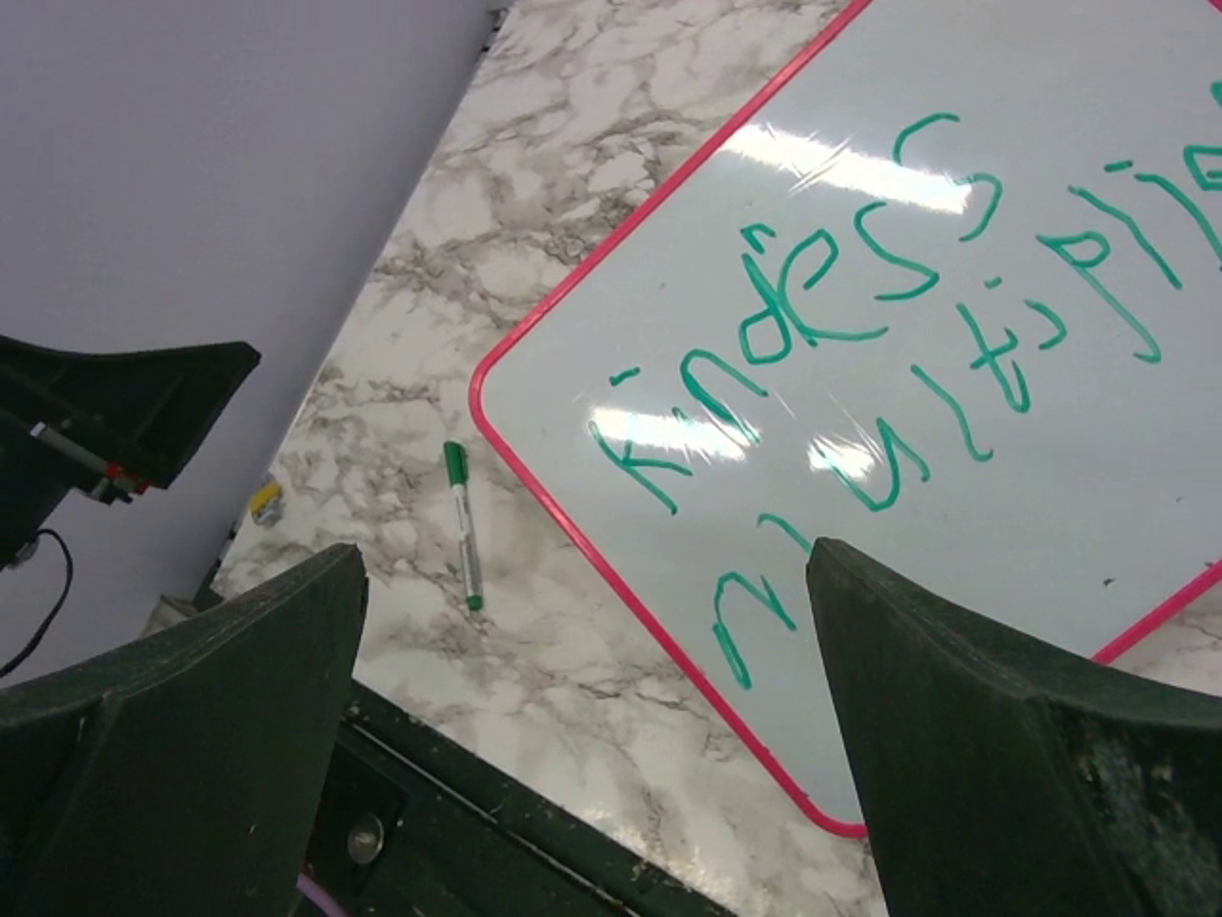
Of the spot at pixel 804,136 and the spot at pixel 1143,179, the spot at pixel 1143,179 is lower.
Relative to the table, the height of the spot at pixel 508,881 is 0 cm.
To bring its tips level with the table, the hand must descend 28 cm.
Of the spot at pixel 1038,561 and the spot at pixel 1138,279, the spot at pixel 1038,561 is lower.
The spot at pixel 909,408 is 9 cm above the table.
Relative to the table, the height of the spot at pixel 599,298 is 16 cm.
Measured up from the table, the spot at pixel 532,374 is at 16 cm.
